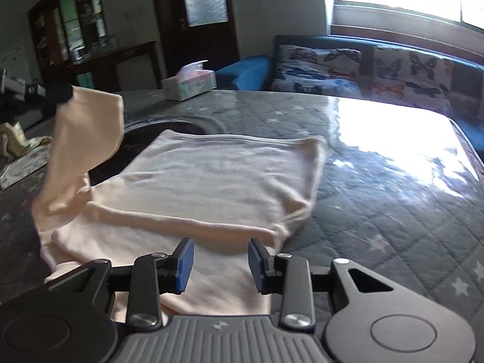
What's the depth of the crumpled yellowish floral cloth in this frame?
[A] 50.0cm [B] 87.0cm
Answer: [A] 50.0cm
Find the distance between the boxy tissue pack and the camera.
[A] 19.5cm [B] 29.1cm [C] 43.5cm [D] 65.0cm
Answer: [D] 65.0cm
Longest side of the boxy tissue pack — how long?
[A] 54.8cm [B] 15.2cm [C] 8.0cm [D] 28.9cm
Answer: [B] 15.2cm
